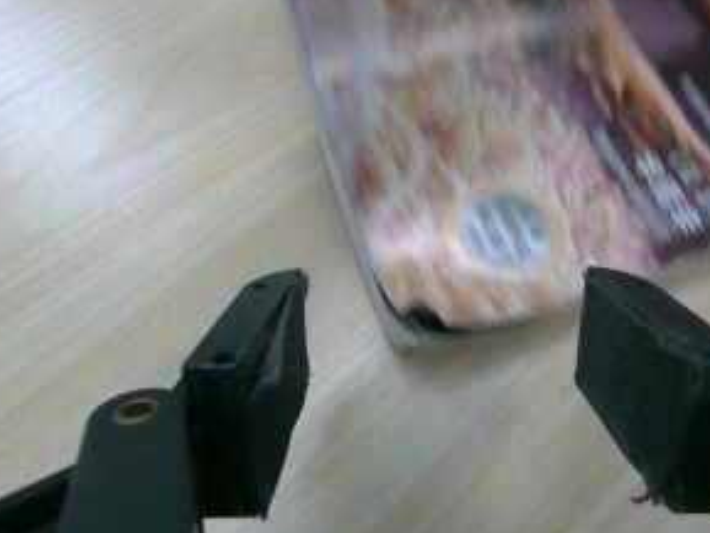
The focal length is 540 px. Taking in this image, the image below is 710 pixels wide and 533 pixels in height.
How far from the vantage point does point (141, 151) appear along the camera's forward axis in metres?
0.174

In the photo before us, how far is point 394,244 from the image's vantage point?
0.142 metres

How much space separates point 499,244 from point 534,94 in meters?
0.051

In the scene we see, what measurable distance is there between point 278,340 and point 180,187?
9.5 centimetres

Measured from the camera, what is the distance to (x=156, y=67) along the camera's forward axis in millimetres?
193

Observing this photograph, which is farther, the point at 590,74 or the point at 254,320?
the point at 590,74

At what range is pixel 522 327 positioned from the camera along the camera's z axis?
130mm

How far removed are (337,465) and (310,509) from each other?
0.011 metres

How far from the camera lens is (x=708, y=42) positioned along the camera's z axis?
0.528ft

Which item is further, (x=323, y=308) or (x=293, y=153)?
(x=293, y=153)

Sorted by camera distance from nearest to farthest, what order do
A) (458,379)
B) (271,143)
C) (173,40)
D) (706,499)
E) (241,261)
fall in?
(706,499), (458,379), (241,261), (271,143), (173,40)

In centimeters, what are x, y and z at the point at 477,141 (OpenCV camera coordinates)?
(3.6, -3.6, 15.1)

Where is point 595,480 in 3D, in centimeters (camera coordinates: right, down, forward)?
(5.2, 4.6, 11.1)

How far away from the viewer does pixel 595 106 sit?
0.153 meters

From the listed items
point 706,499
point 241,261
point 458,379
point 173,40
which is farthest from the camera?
point 173,40

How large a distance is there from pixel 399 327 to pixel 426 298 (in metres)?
0.010

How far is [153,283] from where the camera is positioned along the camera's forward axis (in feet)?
0.488

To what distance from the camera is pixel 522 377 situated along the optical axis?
12.4 centimetres

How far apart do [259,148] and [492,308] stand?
88 mm

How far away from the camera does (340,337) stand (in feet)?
0.441

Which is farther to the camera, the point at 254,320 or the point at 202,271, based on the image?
the point at 202,271

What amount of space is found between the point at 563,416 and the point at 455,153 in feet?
0.251

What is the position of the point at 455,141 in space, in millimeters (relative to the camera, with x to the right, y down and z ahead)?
(29, -36, 152)
